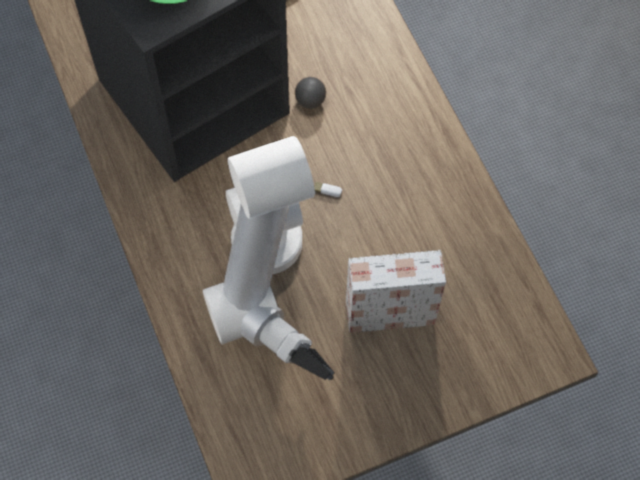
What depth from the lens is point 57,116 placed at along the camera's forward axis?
3.333 m

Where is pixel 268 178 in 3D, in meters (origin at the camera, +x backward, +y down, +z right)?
(-1.842, -0.100, -0.084)

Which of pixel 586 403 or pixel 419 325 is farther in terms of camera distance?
pixel 586 403

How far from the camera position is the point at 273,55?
7.293 feet

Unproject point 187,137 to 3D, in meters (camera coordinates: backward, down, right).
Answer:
(-2.346, -0.212, -0.274)

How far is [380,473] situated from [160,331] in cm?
94.2

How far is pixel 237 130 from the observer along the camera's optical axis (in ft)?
7.724

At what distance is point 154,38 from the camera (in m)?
1.914

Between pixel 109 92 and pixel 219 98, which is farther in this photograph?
pixel 109 92

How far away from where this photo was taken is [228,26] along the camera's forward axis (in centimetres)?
210.6

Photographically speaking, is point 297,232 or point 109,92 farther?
point 109,92

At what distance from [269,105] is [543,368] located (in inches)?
30.73

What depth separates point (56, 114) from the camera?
10.946ft

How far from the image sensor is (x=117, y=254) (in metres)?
3.144

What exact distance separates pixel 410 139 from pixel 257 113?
1.063ft

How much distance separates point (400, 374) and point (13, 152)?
1620mm

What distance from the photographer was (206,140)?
2.344 metres
